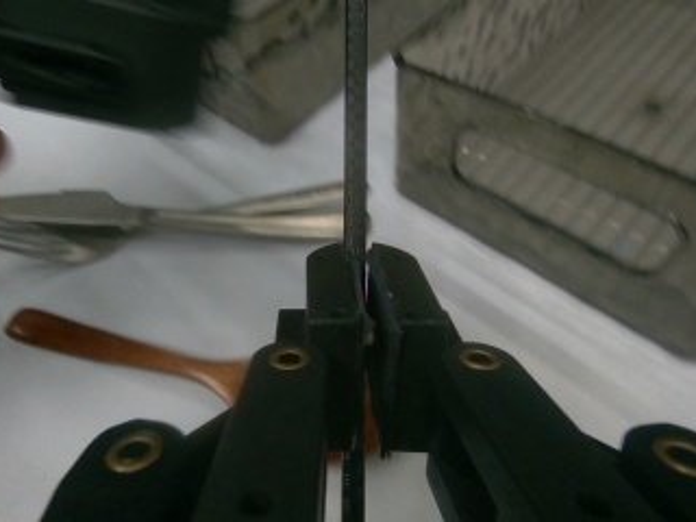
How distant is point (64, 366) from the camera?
20.1 cm

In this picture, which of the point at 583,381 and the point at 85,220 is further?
the point at 85,220

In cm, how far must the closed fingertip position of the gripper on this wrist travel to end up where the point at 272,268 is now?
11.6

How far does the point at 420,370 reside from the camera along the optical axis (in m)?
0.08

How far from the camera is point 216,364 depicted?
187 mm

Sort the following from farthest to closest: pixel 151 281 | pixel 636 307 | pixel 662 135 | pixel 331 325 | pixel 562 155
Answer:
pixel 662 135
pixel 151 281
pixel 636 307
pixel 562 155
pixel 331 325

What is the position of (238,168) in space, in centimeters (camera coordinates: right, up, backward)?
(-6.2, 5.2, -26.3)

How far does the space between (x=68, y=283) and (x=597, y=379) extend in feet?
0.79

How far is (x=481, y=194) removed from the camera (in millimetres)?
201

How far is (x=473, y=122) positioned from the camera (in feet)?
0.58

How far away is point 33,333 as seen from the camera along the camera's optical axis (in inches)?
8.01

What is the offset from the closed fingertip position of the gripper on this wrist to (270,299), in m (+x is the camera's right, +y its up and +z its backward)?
(-0.035, -0.011, -0.102)

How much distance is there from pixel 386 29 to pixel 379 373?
26.6cm

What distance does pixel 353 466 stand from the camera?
0.08 metres

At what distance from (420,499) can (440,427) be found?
0.357ft

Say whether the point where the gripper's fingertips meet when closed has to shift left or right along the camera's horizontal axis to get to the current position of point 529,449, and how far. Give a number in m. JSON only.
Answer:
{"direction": "right", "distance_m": 0.021}

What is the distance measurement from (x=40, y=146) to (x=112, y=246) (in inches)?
4.53

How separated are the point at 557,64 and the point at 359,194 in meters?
0.25

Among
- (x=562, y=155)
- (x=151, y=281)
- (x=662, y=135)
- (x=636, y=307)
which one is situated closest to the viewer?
(x=562, y=155)

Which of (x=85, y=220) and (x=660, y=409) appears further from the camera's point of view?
(x=85, y=220)

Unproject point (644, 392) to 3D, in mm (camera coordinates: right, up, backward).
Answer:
(110, -49, -184)

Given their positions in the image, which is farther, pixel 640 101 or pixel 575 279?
pixel 640 101

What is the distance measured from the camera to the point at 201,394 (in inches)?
7.52

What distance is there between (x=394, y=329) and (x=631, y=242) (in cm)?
14.4

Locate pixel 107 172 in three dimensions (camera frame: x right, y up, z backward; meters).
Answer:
(-0.142, 0.052, -0.268)

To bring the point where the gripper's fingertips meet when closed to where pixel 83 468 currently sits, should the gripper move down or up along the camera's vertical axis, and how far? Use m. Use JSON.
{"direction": "down", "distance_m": 0.017}

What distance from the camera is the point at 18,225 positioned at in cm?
22.7
